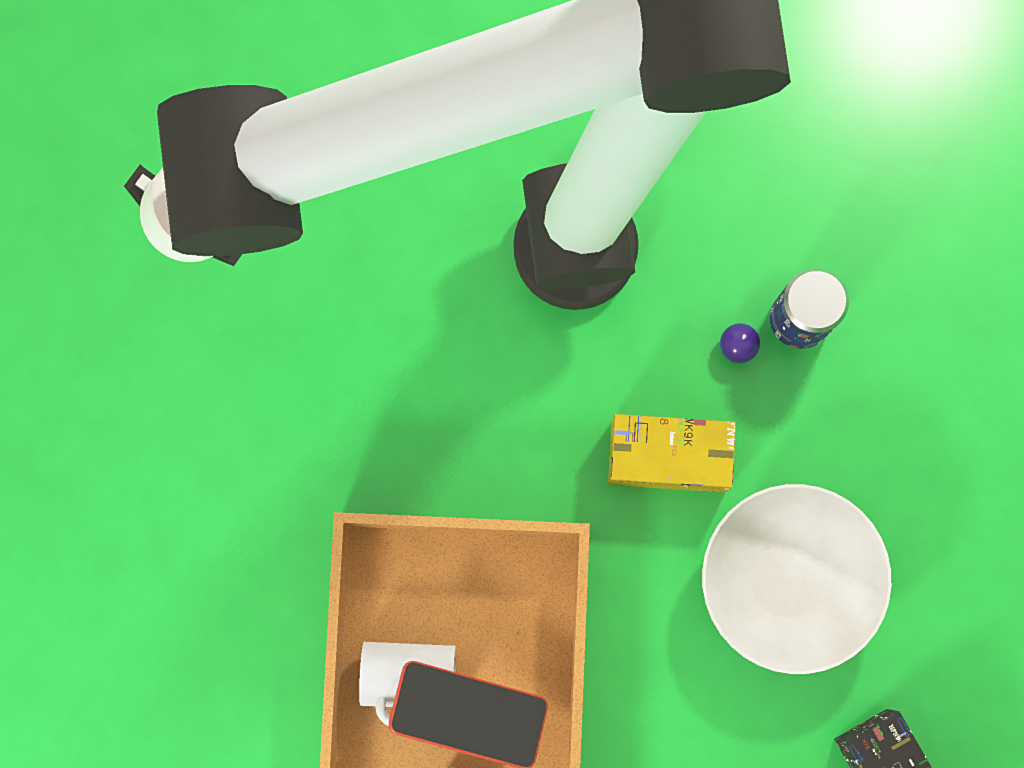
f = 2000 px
Operator: Depth to the bowl at (796, 579), please.
A: 7.07 m
B: 2.09 m
C: 3.85 m
D: 1.14 m
Robot: B
Operator: Pick the nearer of point (302, 198) and point (398, 525).
A: point (302, 198)
B: point (398, 525)
Robot: A
Operator: Please tell me the depth of the phone at (468, 715) as seen from the camera.
A: 0.23 m
B: 2.01 m
C: 0.98 m
D: 0.48 m
Robot: B
Operator: what depth is the box at (672, 453) at
A: 1.06 m
B: 0.55 m
C: 2.05 m
D: 0.28 m
Robot: C
